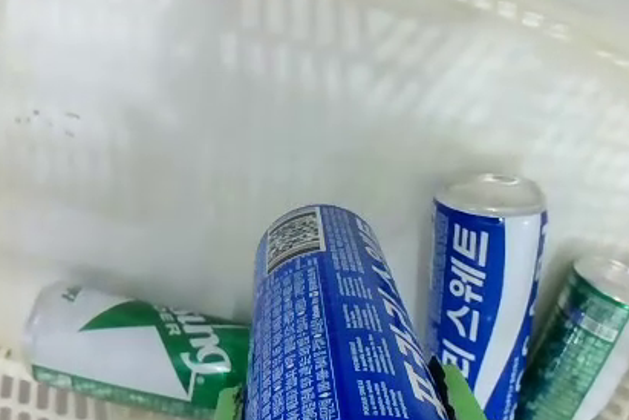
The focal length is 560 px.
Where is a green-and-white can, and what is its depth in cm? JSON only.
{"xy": [130, 351], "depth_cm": 24.3}
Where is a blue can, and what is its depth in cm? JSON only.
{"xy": [346, 373], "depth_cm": 12.3}
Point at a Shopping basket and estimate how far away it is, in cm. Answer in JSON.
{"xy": [136, 80], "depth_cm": 23.5}
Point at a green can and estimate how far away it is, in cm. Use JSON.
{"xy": [582, 342], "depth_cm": 25.5}
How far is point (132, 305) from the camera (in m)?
0.258
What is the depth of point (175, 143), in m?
0.249
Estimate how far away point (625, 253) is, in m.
0.282
